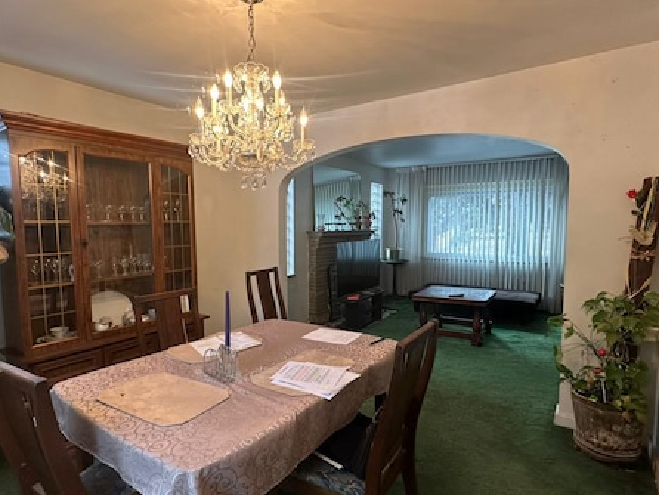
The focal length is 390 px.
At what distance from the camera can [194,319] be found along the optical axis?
2683 mm

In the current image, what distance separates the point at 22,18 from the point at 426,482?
3.16m

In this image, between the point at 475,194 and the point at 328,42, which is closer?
the point at 328,42

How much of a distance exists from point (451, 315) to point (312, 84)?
11.6 feet

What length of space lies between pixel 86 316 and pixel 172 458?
180cm

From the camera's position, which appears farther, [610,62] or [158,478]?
[610,62]

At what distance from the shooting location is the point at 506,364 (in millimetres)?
3883

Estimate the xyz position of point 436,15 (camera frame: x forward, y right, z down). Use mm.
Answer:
(1999, 532, -1162)

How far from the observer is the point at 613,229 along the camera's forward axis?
2.51 m

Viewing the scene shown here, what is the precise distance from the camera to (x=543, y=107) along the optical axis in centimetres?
269

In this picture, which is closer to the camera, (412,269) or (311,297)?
(311,297)

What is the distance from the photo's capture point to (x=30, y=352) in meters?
2.21

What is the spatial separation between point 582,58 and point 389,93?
130cm

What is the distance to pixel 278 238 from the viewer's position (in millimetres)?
4102

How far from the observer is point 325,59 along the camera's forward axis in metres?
2.51

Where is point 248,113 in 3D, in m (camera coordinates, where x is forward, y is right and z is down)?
(1.86, -0.39, -0.64)

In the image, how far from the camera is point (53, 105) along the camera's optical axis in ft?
8.76

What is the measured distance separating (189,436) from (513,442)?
2167mm

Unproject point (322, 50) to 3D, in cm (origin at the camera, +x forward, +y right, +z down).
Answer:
(238, -5, -119)

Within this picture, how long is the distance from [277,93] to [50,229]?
1722 mm

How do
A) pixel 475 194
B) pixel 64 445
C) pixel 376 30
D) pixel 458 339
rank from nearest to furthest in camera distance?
pixel 64 445 < pixel 376 30 < pixel 458 339 < pixel 475 194

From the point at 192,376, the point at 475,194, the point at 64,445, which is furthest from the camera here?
the point at 475,194

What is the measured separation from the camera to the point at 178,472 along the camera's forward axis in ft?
3.45
